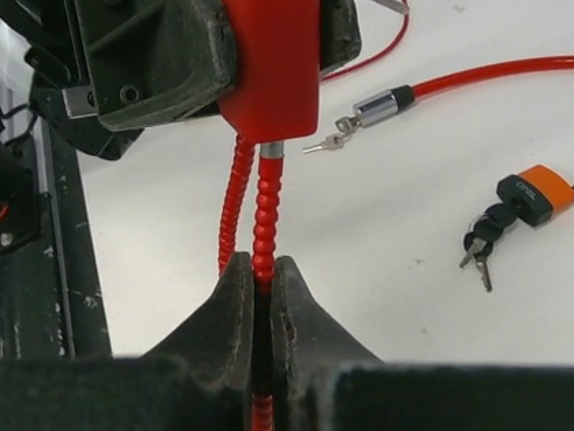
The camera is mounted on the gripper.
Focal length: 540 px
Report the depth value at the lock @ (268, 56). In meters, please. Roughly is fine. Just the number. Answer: 0.10
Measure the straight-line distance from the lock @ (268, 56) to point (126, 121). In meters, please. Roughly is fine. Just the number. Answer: 0.07
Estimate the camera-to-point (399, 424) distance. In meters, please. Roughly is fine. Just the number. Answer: 0.03
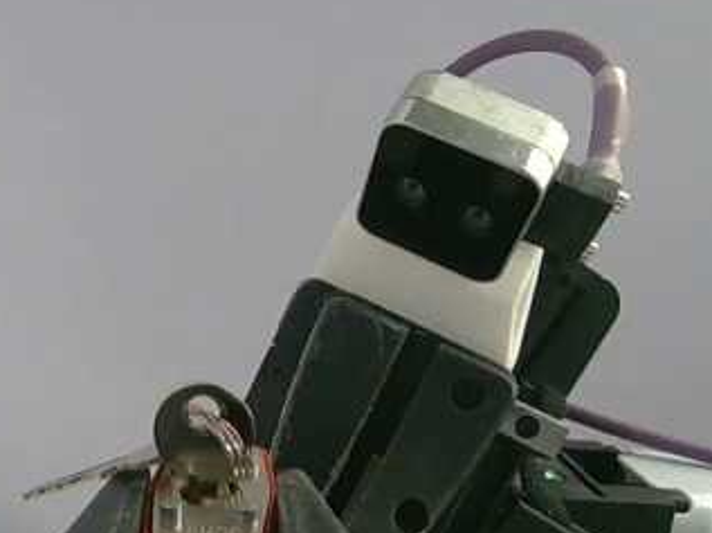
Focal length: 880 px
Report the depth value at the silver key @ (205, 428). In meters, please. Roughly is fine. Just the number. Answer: 0.12
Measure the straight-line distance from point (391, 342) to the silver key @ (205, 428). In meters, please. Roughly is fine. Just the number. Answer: 0.10
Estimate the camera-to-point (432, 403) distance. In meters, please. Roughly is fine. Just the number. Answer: 0.21
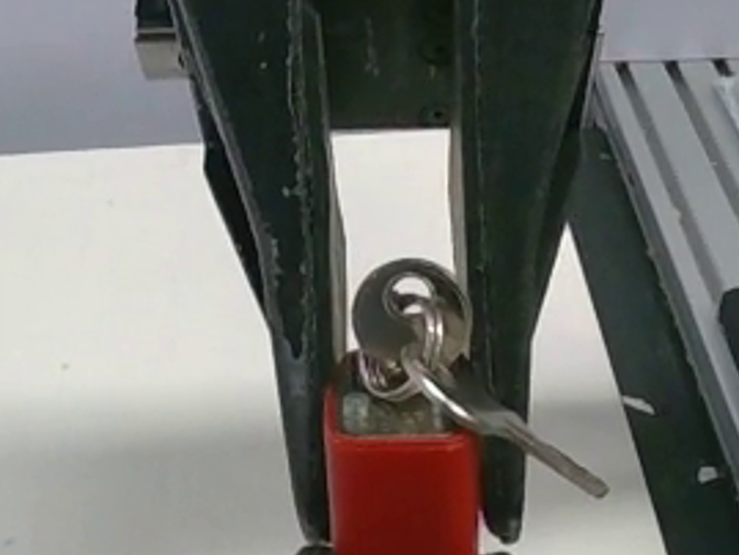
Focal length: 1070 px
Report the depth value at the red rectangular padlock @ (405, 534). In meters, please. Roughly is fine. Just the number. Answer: 0.12
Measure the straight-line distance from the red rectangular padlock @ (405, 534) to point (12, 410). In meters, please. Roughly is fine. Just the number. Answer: 0.37
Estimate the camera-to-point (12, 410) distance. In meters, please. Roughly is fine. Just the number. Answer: 0.46
